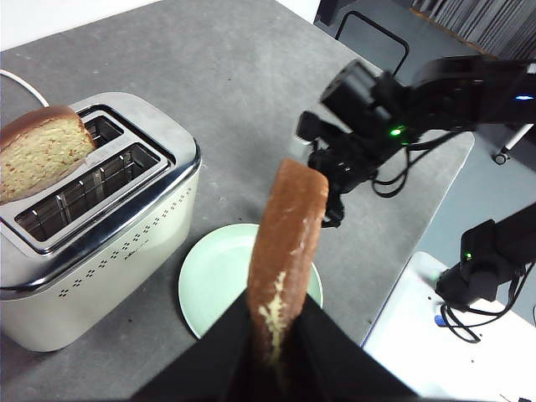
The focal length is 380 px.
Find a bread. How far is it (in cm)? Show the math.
Pixel: (47, 142)
Endpoints: (18, 119), (53, 184)
Size in pixels = √((53 - 18)² + (184 - 119)²) = 74 px
Actual size ≈ 6.6 cm
Depth = focal length · actual size / size in pixels = 380 · 6.6 / 74 = 33.9 cm
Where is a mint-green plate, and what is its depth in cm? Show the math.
Pixel: (213, 278)
Endpoints: (182, 309), (257, 225)
Size in pixels = √((257 - 182)² + (309 - 225)²) = 113 px
Actual size ≈ 16.6 cm
Depth = focal length · actual size / size in pixels = 380 · 16.6 / 113 = 55.8 cm
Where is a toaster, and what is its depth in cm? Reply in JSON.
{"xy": [86, 239], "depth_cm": 33.6}
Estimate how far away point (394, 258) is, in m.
0.650
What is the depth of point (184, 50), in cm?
83.4
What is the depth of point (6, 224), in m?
0.326
